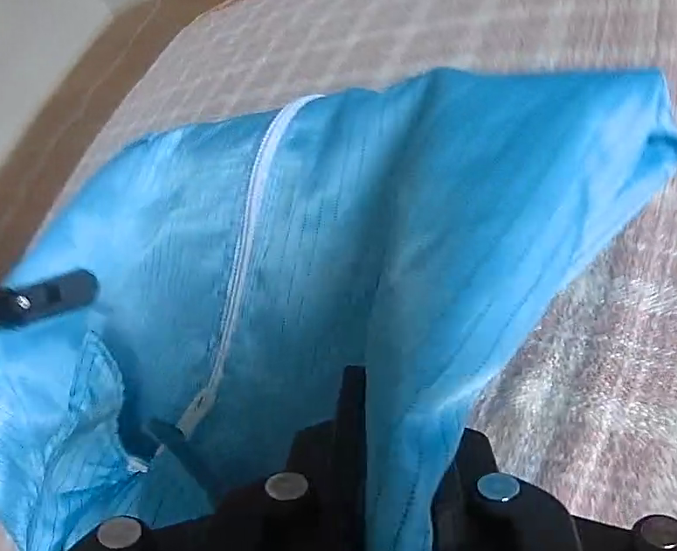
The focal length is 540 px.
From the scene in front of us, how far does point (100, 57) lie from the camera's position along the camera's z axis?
210.7 cm

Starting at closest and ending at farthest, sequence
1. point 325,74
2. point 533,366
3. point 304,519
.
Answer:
point 304,519 < point 533,366 < point 325,74

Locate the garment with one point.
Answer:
(375,228)

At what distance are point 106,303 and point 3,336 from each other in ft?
0.186

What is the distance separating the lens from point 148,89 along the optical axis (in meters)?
0.562

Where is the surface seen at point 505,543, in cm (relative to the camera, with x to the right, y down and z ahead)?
(2.4, 4.1, 7.1)

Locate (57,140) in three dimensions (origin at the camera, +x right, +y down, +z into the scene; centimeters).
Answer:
(-109.5, -49.9, 183.7)

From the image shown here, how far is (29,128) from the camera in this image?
2231 mm

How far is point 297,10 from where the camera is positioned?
0.424m

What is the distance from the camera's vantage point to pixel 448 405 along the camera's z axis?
9.6cm

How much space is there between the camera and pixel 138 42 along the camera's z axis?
1873 mm

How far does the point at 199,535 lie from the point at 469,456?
4.8cm

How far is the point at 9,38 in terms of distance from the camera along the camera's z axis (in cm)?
205.0

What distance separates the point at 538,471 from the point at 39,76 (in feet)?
9.085

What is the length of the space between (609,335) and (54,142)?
2123mm

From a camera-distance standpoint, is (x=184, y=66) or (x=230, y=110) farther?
(x=184, y=66)

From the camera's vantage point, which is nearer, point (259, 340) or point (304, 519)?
point (304, 519)

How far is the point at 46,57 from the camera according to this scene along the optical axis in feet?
7.287
